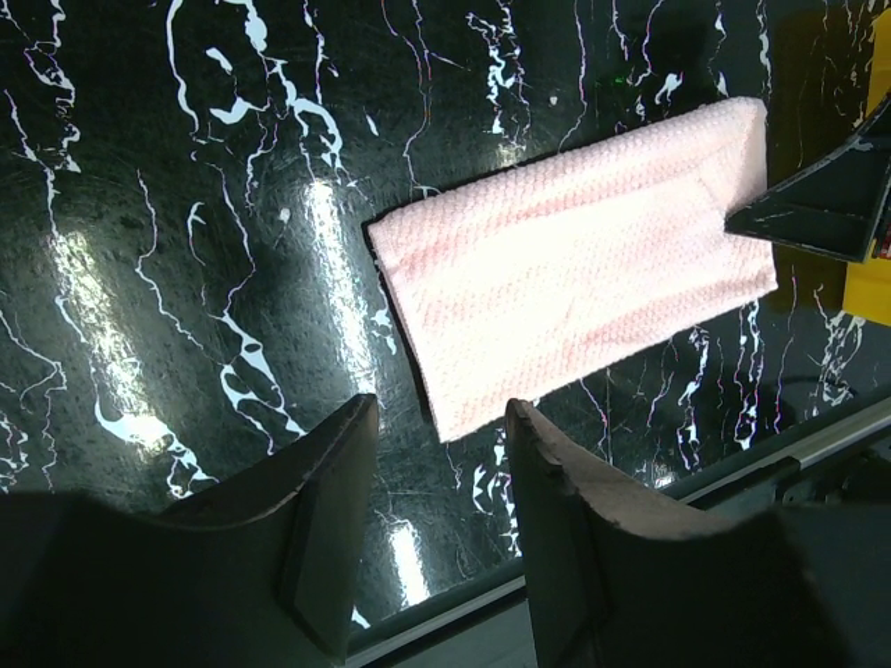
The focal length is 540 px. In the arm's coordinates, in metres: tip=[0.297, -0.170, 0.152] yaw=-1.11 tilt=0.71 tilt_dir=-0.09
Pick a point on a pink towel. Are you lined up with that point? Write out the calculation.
Pink towel: pixel (533, 274)
Going straight down, the gripper lands at: (327, 307)
Offset right in the image: about 0.113 m
Offset up in the image: about 0.012 m
Image right, in the arm's axes = (cos(yaw), sin(yaw)) = (cos(-1.11), sin(-1.11)) = (0.445, -0.896)
Image up, in the arm's axes = (-sin(yaw), cos(yaw)) = (0.896, 0.445)
Move = offset right * image right + offset up * image up = 0.113 * (0.445, -0.896) + 0.012 * (0.896, 0.445) = (0.061, -0.096) m
New position = tip + move = (0.297, -0.170) + (0.061, -0.096) = (0.358, -0.266) m
Distance to move = sqrt(0.061^2 + (-0.096)^2) = 0.114 m
Lined up (within 0.02 m)? 0.114 >= 0.02, so no
